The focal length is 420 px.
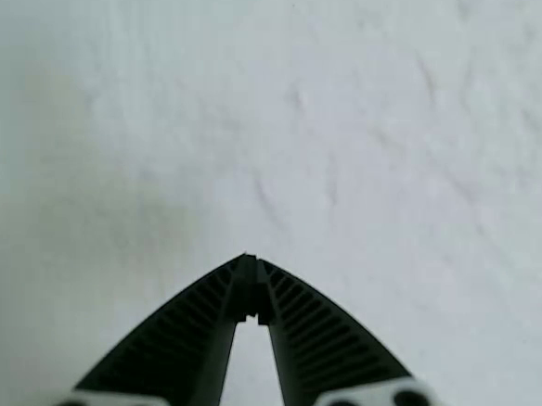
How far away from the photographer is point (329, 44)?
0.580ft

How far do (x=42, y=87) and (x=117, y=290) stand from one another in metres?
0.100

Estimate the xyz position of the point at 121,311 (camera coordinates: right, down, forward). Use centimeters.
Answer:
(-6.9, 5.0, 19.5)

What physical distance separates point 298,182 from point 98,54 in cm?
10.7

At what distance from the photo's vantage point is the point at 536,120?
0.166 m

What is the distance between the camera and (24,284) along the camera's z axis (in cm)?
20.2

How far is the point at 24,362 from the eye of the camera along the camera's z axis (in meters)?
0.204

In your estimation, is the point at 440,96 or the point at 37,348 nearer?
the point at 440,96

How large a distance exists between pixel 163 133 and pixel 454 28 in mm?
129

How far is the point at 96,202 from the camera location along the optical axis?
19.5 cm

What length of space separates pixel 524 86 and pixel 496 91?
0.011m

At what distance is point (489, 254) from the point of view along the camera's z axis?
17.0 cm

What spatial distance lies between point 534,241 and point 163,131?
0.533 feet

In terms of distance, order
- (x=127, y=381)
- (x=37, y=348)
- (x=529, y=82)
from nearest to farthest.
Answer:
(x=127, y=381) < (x=529, y=82) < (x=37, y=348)

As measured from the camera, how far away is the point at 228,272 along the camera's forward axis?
12.3 centimetres

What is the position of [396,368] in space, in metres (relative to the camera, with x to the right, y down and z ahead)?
(0.026, 0.034, 0.085)

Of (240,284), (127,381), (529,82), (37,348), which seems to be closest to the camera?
(127,381)

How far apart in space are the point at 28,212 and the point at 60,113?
0.049m

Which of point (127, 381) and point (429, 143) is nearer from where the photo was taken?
point (127, 381)

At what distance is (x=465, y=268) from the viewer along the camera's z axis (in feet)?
0.564

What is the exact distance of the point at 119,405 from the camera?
7.4 centimetres

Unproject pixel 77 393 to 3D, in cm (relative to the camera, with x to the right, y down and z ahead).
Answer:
(-3.5, 3.5, 7.7)
